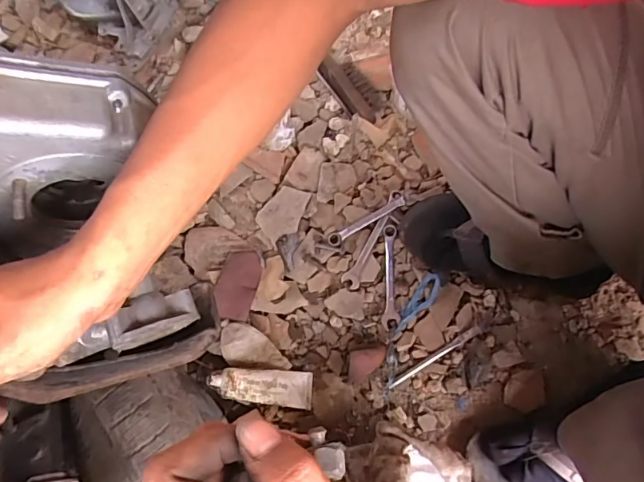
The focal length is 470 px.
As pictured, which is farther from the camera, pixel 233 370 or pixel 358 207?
pixel 358 207

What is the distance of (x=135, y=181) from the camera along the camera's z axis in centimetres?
27.3

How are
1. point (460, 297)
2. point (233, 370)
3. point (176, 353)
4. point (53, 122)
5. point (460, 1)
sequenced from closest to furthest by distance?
point (460, 1)
point (53, 122)
point (176, 353)
point (233, 370)
point (460, 297)

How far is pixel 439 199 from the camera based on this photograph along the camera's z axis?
0.649m

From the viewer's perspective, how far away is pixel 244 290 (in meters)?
0.619

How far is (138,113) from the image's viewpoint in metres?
0.346

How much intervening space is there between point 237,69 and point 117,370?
0.299 meters

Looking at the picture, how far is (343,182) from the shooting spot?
0.700 meters

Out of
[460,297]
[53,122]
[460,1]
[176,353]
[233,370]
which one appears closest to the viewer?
[460,1]

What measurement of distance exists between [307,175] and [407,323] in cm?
25.8

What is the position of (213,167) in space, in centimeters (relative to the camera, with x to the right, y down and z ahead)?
(-6.9, -4.7, 29.9)

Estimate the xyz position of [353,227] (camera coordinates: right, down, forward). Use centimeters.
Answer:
(4.4, -2.0, 65.8)

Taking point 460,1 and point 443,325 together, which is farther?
point 443,325

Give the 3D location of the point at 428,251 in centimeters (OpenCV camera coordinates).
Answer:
(14.1, 1.4, 62.0)

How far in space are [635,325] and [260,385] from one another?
49.8 cm

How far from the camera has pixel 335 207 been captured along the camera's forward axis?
0.686m

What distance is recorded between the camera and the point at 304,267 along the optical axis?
658mm

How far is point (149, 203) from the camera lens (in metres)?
0.276

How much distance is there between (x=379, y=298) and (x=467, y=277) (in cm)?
12.4

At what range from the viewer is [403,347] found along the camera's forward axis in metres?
0.613

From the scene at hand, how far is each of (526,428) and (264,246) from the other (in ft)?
1.323

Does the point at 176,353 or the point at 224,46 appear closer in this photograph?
the point at 224,46

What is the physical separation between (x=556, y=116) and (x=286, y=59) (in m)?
0.182
